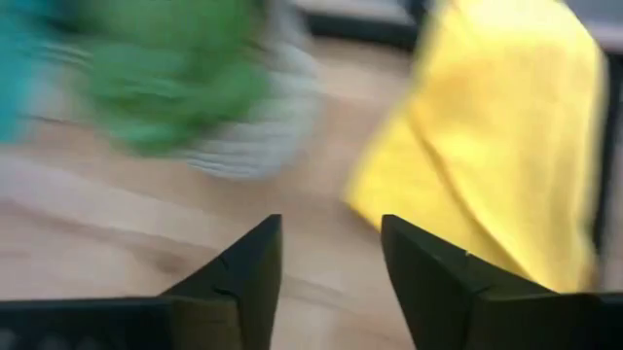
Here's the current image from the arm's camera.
What lateral offset do the fingertips have to make up to be aligned with the yellow towel at [479, 161]? Answer in inches. Roughly is fine. Reply in plain English.
5 in to the right or so.
Please estimate how far the yellow towel at [479, 161] lies ahead of the gripper tips along its pointing axis. Answer in inches. Roughly is fine. Reply in plain English.
Approximately 6 in.
